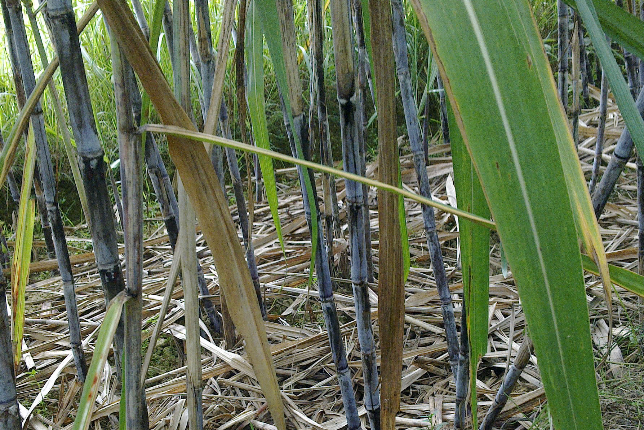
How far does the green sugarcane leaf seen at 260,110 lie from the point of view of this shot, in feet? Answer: 4.9
